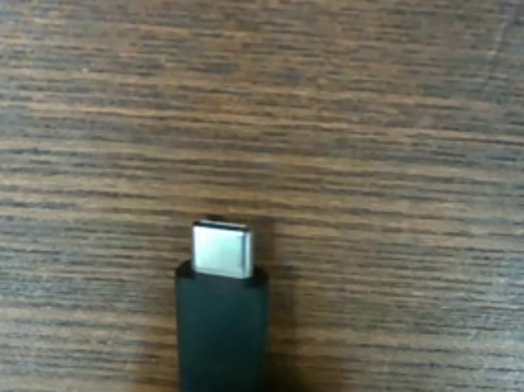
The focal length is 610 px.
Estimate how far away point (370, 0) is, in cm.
6.8
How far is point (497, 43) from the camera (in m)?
0.070
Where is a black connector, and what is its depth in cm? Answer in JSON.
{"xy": [220, 275], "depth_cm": 7.9}
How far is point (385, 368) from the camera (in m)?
0.088
